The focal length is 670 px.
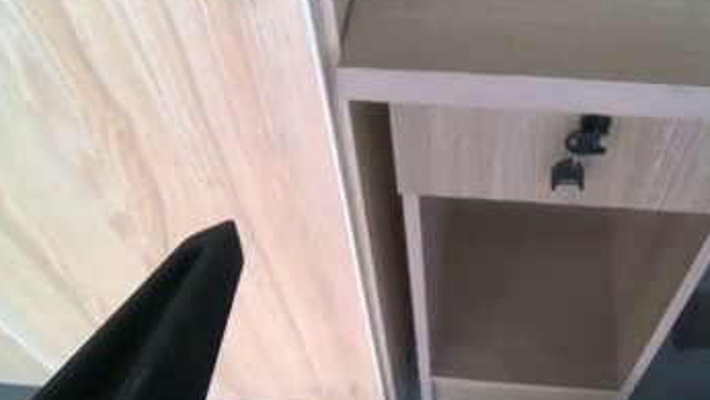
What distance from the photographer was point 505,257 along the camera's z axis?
1.03 meters

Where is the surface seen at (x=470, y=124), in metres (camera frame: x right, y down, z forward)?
(0.084, -0.054, 0.493)

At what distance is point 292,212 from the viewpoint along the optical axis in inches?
23.27

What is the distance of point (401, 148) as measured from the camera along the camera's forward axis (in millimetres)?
527

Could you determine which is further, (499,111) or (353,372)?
(353,372)

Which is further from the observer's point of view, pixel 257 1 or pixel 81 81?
pixel 81 81

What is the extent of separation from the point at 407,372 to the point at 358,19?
25.49 inches

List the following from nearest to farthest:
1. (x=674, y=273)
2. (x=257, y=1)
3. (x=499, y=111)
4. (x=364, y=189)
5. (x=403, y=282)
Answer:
(x=257, y=1) → (x=499, y=111) → (x=364, y=189) → (x=674, y=273) → (x=403, y=282)

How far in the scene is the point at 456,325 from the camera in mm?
970

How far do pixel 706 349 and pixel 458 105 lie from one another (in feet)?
2.68

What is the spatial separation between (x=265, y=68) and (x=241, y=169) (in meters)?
0.11

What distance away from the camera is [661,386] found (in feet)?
3.27

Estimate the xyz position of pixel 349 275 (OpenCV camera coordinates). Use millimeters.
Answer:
(-5, 77, 665)

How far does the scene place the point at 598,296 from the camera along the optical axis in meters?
0.97

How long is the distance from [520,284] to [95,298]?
0.58 meters

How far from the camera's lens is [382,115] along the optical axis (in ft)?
1.88

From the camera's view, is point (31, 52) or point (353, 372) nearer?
point (31, 52)

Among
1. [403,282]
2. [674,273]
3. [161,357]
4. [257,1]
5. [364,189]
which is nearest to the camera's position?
[161,357]

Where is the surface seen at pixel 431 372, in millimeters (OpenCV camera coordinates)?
(106, 244, 924)

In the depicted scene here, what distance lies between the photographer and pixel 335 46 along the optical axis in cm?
46.2

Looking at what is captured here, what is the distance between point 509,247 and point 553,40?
0.62 m

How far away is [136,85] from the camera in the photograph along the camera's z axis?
497 millimetres

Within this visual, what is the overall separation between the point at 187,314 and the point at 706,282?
1.18m
